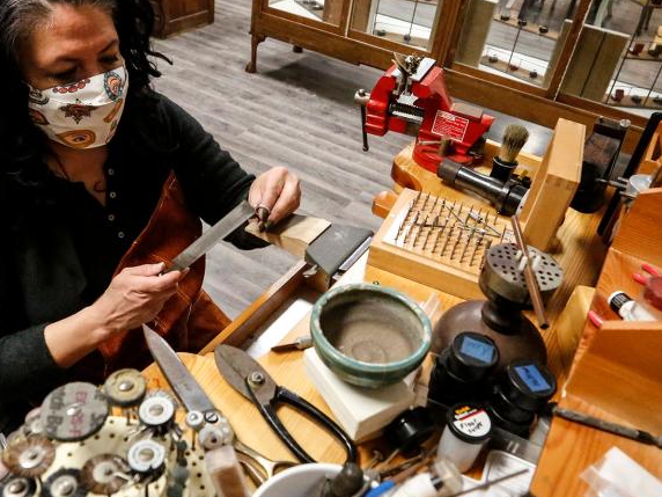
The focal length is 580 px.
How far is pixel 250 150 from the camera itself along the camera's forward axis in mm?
3375

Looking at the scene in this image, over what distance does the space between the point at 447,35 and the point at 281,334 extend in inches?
113

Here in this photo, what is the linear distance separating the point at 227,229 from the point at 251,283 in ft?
4.82

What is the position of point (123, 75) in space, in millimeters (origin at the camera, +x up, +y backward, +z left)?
(339, -1166, 410)

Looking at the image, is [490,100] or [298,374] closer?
[298,374]

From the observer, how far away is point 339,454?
767mm

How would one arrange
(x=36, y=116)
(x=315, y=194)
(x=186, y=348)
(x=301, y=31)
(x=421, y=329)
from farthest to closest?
(x=301, y=31) > (x=315, y=194) > (x=186, y=348) > (x=36, y=116) > (x=421, y=329)

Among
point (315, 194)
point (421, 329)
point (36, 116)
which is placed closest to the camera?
point (421, 329)

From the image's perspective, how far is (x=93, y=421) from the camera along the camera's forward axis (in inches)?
19.6

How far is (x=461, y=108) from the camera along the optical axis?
5.22 feet

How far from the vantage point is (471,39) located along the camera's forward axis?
3440 mm

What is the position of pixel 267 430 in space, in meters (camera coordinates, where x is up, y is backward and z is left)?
(-0.25, -0.79, 0.09)

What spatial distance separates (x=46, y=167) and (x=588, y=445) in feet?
3.46

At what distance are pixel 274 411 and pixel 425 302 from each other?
368 millimetres

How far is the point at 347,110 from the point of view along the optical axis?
4.02m

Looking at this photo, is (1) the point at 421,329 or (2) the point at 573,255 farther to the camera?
(2) the point at 573,255

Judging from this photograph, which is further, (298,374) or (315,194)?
(315,194)

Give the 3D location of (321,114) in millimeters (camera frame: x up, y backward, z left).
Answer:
(897, -3924, 64)

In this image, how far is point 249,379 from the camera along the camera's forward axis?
825 millimetres

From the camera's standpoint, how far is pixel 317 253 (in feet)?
3.55

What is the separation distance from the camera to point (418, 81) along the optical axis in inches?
57.2

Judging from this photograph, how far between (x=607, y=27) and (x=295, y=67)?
7.60 ft

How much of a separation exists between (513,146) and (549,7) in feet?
7.89
